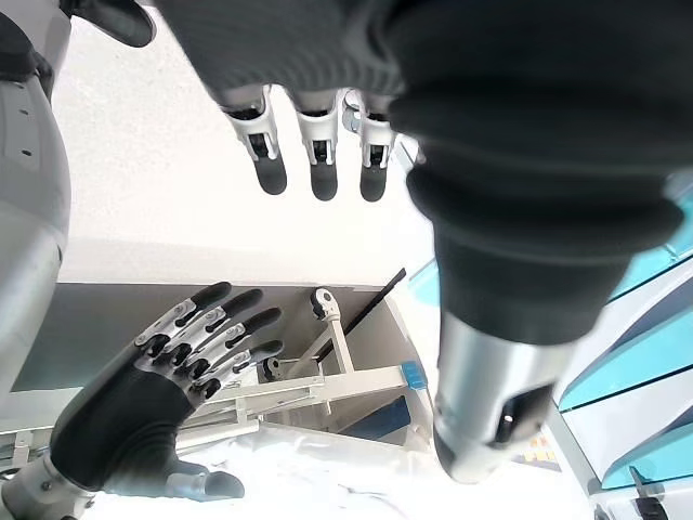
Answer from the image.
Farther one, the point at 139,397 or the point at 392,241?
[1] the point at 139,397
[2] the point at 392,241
[2] the point at 392,241

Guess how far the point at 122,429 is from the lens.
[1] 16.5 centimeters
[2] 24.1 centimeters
[1] 16.5 centimeters

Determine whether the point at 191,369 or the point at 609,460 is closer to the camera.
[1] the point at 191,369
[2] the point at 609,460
[1] the point at 191,369

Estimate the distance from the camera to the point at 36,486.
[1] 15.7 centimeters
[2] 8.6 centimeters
[1] 15.7 centimeters

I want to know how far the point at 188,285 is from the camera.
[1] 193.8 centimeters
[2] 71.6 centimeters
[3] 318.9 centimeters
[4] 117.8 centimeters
[4] 117.8 centimeters

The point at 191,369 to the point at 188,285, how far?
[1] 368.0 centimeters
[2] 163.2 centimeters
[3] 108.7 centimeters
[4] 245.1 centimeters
[3] 108.7 centimeters

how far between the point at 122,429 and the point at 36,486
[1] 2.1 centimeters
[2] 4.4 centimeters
[2] 4.4 centimeters

